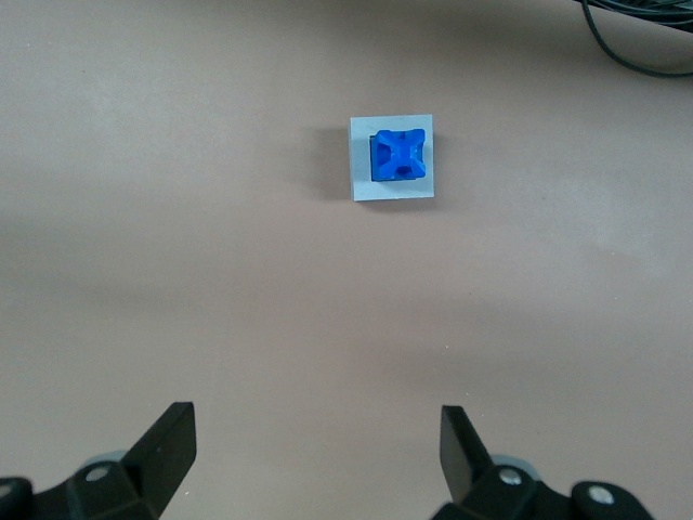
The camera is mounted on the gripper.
Q: What's the distance between the surface at (533, 432) and the surface at (153, 502)? No need to be exact. Don't use digits.
A: sixty-two centimetres
Q: In this picture, how far from the camera is the surface at (153, 502)? No need to be exact. Don't use digits.
A: eleven centimetres
Q: How far away does the surface at (393, 193) sit from the point where this was shot? No need to be exact. Don't use digits.
A: forty-seven centimetres
Q: what is distance between the surface at (393, 193) and the surface at (229, 310)
No need to be exact. Don't use digits.
A: twenty-seven centimetres
Q: What depth does the camera see the surface at (153, 342) at? No need to be exact. Don't use digits.
A: fifty-six centimetres
Q: What distance separates the surface at (153, 342) from the surface at (144, 273)? No need to be exact. Don't use digits.
A: ten centimetres
Q: Estimate the distance between the camera and the surface at (533, 432). No need to be exact. Don't use digits.
A: sixty-one centimetres
Q: Is the surface at (96, 298) nearer than 130 centimetres to the camera or not? (Y/N)
A: Y
